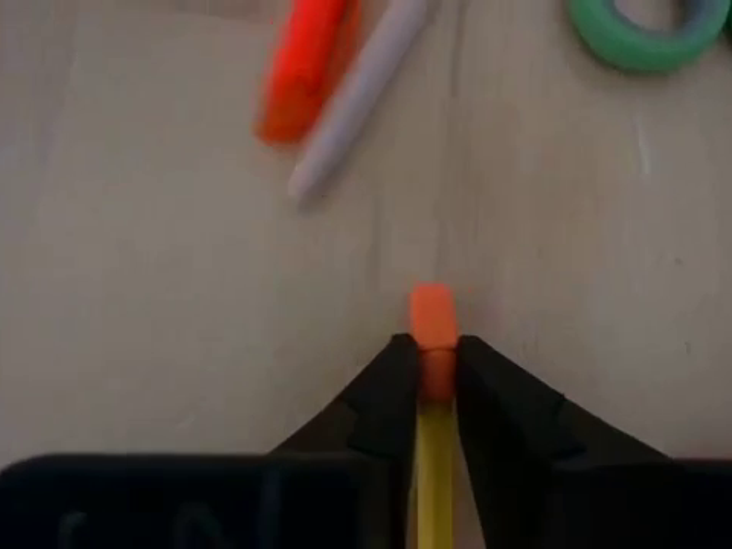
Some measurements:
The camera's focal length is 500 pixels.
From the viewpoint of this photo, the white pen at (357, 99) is 12 centimetres away.
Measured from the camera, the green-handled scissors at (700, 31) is 12 centimetres away.
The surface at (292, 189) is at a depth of 12 centimetres.
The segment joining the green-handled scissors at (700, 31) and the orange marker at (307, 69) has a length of 10 centimetres.
